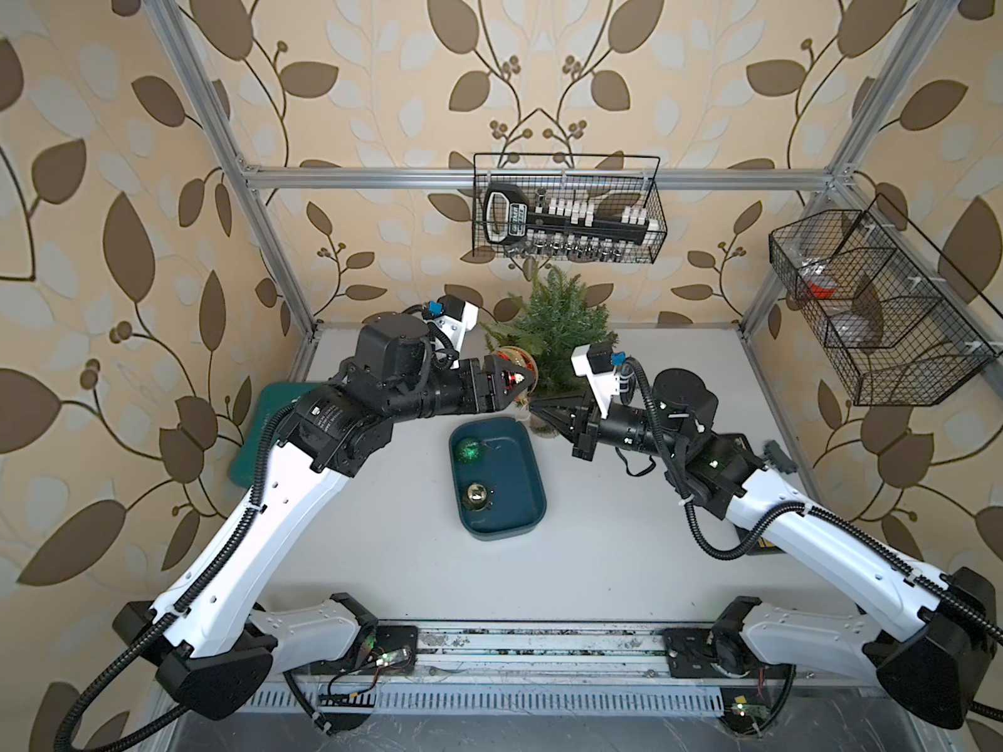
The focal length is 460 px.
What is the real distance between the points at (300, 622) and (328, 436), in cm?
28.0
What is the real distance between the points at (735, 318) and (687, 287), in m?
0.196
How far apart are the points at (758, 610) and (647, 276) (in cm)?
76.3
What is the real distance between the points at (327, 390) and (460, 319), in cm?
17.9
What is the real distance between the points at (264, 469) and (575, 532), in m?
0.623
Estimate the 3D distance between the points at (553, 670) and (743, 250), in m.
0.978
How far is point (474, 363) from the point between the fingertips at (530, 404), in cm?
15.1
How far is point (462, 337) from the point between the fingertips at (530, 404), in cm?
15.4
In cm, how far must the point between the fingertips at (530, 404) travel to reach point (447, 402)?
15.5
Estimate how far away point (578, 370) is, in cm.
57.8
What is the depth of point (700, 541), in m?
0.519
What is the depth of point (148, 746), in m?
0.680
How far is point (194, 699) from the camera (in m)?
0.373
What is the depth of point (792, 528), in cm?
47.5
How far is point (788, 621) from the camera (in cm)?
59.0
